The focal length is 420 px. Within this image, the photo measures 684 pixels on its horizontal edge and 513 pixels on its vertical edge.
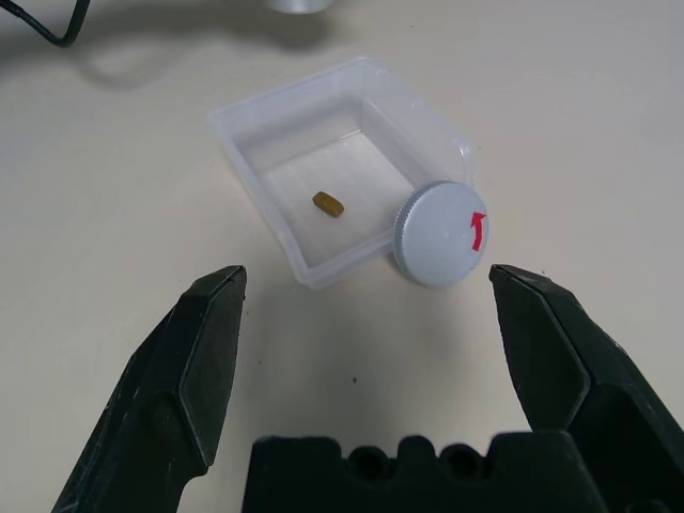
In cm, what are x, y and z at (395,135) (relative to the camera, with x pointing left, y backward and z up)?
(-3.9, -26.2, 7.6)

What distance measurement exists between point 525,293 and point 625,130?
0.240 meters

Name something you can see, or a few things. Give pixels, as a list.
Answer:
- cap (438,232)

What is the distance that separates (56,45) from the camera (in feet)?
1.187

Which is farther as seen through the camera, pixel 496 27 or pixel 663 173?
pixel 496 27

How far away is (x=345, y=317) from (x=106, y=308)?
125 mm

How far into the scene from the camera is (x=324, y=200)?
0.783 ft

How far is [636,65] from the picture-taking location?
308 mm

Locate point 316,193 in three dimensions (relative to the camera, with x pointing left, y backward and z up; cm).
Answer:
(0.9, -24.6, 3.6)

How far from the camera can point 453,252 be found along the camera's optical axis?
197mm

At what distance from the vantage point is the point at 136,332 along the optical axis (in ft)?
0.695

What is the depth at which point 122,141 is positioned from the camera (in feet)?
0.964

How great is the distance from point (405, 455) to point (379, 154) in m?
0.232

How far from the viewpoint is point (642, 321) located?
0.201 meters

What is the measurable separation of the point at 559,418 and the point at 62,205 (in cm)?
28.5

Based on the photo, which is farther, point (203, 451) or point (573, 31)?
point (573, 31)

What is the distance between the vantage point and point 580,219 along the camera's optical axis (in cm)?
23.5

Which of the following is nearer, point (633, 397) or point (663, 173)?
point (633, 397)
